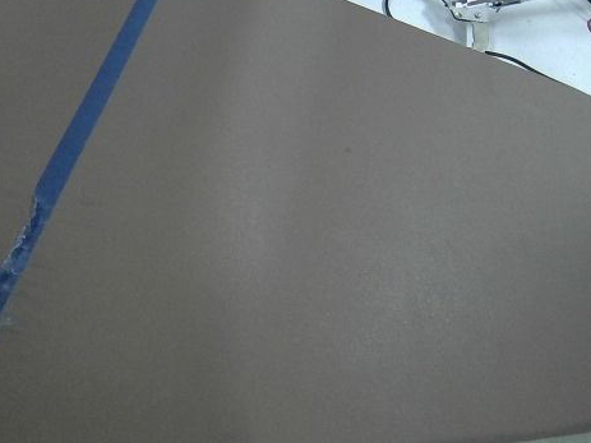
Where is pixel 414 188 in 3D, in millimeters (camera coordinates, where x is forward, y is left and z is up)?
(301, -59, 16)

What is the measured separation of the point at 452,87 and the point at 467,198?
0.080 metres

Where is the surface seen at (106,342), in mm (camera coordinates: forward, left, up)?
(212, 69, -44)

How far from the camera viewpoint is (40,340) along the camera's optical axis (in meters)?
0.205

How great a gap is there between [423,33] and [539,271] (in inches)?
6.48

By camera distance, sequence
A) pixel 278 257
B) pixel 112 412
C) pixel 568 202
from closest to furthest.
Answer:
pixel 112 412
pixel 278 257
pixel 568 202

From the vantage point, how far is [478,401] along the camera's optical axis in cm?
24.7

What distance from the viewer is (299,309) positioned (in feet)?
0.801

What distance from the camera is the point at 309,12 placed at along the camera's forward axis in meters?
0.350

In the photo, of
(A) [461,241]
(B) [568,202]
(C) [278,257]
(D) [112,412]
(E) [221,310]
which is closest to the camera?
(D) [112,412]

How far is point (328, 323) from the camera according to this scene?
245 mm

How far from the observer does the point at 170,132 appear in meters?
0.273

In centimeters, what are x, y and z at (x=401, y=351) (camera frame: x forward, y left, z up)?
(24.8, -4.4, -5.5)

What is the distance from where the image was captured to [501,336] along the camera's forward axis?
26.8 cm

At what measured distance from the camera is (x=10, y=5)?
11.16 inches

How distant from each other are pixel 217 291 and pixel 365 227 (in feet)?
0.262

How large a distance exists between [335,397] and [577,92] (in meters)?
0.275

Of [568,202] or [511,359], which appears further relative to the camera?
[568,202]

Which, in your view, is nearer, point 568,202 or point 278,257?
point 278,257

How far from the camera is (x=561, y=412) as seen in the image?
0.256 m

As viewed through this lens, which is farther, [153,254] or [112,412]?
[153,254]

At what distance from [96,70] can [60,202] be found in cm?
7.6

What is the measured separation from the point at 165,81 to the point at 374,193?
0.115 m
